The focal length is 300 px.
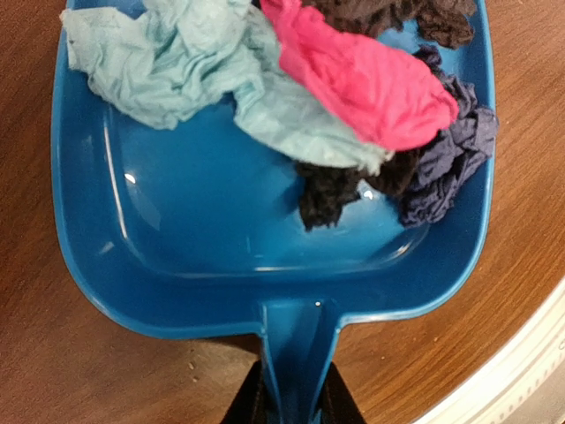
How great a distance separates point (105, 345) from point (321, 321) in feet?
0.260

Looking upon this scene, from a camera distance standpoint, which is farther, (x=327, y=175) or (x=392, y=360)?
(x=392, y=360)

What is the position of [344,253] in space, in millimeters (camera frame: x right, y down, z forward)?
(17, 10, 93)

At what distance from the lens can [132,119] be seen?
6.8cm

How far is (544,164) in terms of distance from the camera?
0.106 m

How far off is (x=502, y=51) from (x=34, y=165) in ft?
0.566

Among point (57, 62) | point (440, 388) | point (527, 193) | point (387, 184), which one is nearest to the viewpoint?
point (57, 62)

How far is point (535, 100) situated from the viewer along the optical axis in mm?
95

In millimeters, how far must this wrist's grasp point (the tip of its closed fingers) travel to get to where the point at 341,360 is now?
27

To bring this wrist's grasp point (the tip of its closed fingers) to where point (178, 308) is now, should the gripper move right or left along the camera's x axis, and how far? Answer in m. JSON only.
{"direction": "left", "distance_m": 0.029}

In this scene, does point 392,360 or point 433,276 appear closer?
point 433,276

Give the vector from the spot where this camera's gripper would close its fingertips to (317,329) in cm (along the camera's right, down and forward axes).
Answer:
(0.6, -2.3, -1.6)

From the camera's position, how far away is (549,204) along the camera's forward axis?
0.375 feet

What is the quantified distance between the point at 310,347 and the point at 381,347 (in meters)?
0.052

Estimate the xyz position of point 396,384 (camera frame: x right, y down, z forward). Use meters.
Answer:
(0.053, 0.080, 0.125)

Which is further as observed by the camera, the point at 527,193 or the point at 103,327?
the point at 527,193

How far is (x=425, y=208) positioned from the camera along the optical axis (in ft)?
0.266

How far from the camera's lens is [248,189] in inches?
3.20

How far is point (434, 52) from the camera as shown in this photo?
0.219 feet

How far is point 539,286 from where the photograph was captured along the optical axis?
0.434 feet

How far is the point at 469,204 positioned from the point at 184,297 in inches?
3.49

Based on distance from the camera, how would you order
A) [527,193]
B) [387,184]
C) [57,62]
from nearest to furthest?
[57,62], [387,184], [527,193]

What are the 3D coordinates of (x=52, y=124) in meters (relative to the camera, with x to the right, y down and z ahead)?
(-0.053, -0.022, 0.049)

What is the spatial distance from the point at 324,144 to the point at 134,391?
117 millimetres

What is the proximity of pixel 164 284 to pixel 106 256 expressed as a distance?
0.019 m

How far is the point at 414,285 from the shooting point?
0.083 m

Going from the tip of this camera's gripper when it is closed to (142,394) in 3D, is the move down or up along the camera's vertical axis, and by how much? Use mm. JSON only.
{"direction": "down", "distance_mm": 18}
